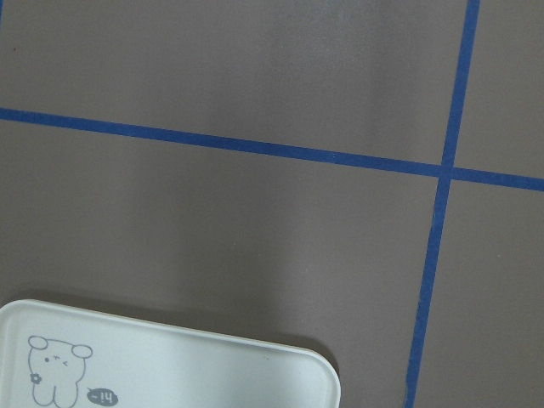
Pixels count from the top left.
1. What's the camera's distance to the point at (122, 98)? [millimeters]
338 mm
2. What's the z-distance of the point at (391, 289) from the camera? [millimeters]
333 mm
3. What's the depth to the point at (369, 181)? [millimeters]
329 mm
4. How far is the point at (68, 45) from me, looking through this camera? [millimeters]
339 mm
